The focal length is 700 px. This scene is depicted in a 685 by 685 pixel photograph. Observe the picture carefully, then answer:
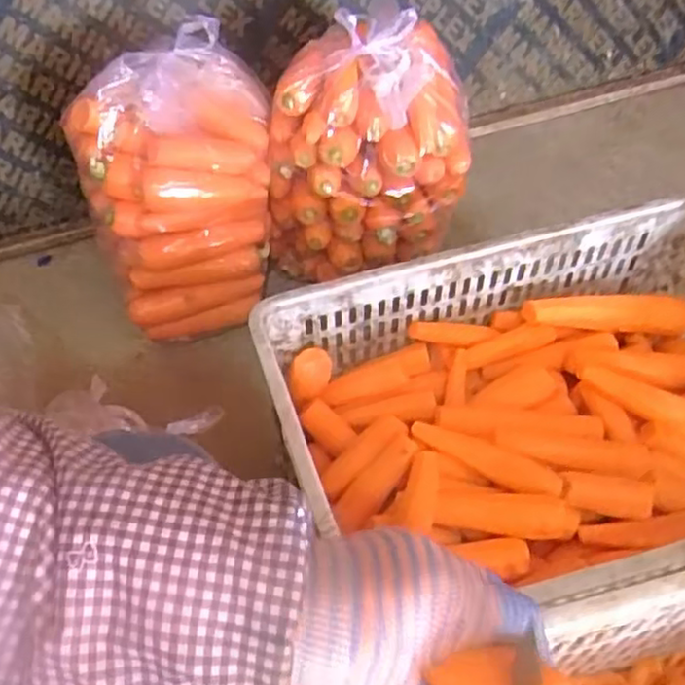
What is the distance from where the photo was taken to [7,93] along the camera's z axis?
948 mm

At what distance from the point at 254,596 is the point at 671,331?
664mm

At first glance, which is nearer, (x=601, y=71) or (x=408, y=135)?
(x=408, y=135)

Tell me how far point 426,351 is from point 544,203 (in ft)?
1.722

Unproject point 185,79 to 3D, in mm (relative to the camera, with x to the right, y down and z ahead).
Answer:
(-178, -296, 792)

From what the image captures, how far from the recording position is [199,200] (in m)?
0.792

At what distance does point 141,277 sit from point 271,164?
208mm

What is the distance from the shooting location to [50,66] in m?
0.953

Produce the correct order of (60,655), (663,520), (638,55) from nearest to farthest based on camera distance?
(60,655) < (663,520) < (638,55)

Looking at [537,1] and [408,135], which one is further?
[537,1]

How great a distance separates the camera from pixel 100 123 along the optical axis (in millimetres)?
778

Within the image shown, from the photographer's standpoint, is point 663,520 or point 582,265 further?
point 582,265

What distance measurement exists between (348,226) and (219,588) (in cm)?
64.8

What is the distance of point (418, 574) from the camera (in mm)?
263

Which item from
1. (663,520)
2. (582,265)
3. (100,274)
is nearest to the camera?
(663,520)

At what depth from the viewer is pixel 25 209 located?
1.030 meters

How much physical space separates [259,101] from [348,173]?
0.141 m

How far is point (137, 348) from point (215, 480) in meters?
0.706

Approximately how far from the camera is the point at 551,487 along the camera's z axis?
2.037 ft

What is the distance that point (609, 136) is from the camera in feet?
3.865

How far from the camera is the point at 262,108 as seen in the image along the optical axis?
819mm

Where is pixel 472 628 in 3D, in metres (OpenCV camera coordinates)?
(0.048, 0.105, 0.260)

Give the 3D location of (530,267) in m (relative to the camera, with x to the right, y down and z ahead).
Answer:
(0.189, -0.076, 0.732)
